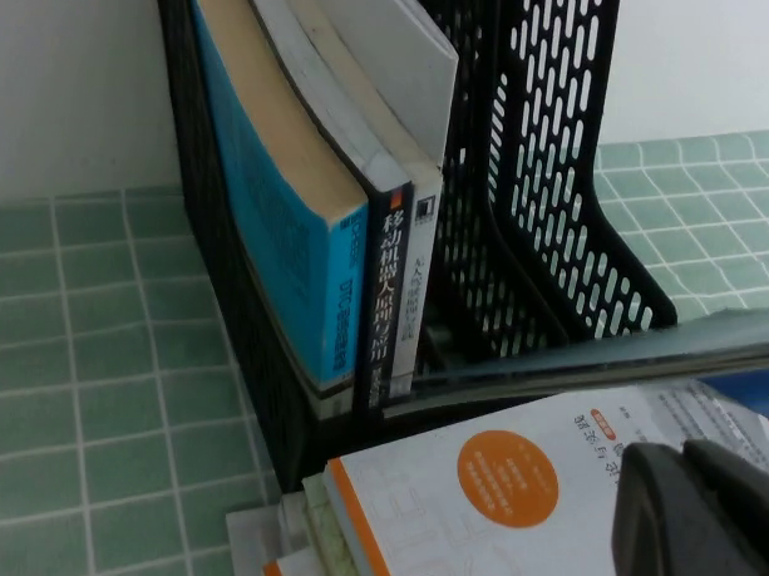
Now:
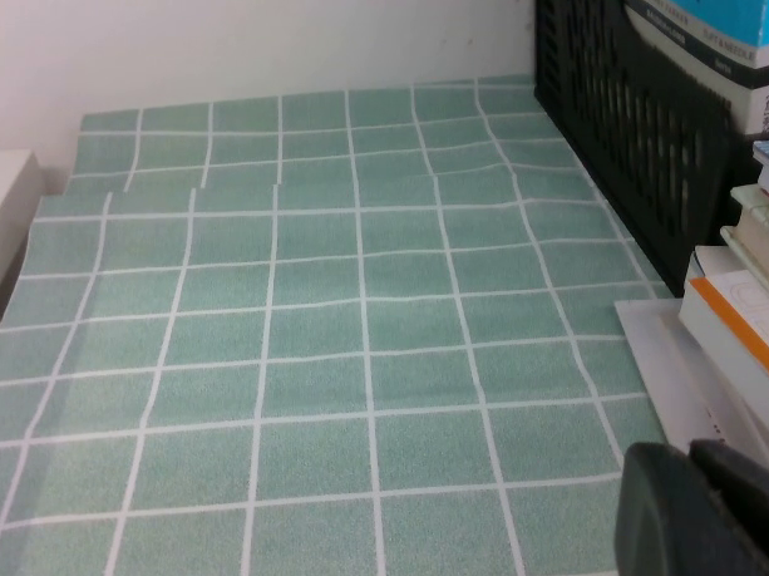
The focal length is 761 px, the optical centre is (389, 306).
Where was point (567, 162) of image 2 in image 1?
[208, 311]
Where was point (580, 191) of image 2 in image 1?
[215, 353]
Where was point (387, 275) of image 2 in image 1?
[14, 486]
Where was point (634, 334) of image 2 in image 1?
[241, 547]
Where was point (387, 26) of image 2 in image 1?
[17, 148]
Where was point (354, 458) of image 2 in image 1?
out of view
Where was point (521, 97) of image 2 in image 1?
[170, 211]
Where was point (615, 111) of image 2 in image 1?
[239, 307]
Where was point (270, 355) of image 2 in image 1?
out of view
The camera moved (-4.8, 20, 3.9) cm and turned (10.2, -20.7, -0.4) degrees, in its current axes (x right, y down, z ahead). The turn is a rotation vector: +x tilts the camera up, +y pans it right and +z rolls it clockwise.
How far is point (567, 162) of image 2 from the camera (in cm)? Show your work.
Match in image 1: (208, 311)
Lens distortion: small
Corrected for the turn = (208, 311) rotated by (-10.2, 20.7, 0.4) degrees = (486, 448)
Parallax in y = 448 - 162 = 286 px
Pixels from centre = 448 - 306 = 142 px
Depth = (focal length * move down - pixels from centre * move ahead) / parallax = (761 * 20 - 142 * 3.9) / 286 = (15220 - 553.8) / 286 = 14666.2 / 286 = 51.3 cm
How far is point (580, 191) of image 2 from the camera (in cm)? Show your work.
Match in image 1: (215, 353)
Lens distortion: small
Corrected for the turn = (215, 353) rotated by (-10.2, 20.7, 0.4) degrees = (493, 491)
Parallax in y = 491 - 191 = 300 px
Pixels from centre = 491 - 306 = 185 px
Depth = (focal length * move down - pixels from centre * move ahead) / parallax = (761 * 20 - 185 * 3.9) / 300 = (15220 - 721.5) / 300 = 14498.5 / 300 = 48.3 cm
